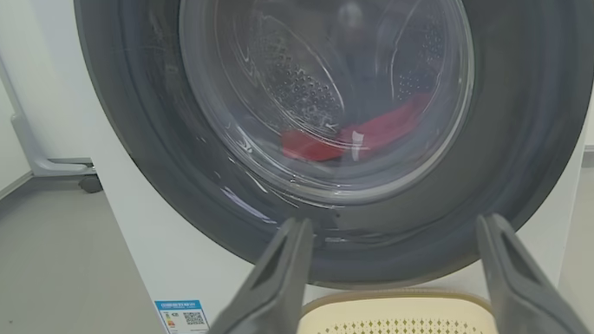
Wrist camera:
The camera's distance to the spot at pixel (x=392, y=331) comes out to 55 cm.
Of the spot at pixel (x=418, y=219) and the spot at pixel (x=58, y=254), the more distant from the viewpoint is the spot at pixel (x=58, y=254).
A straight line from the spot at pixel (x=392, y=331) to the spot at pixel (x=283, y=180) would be 26 cm long.
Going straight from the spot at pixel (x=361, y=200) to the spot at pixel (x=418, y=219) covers 7 cm.
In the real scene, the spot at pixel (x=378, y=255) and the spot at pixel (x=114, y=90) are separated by 31 cm, point to point.
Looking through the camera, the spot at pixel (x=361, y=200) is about 47 cm away.
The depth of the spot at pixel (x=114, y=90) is 46 cm.
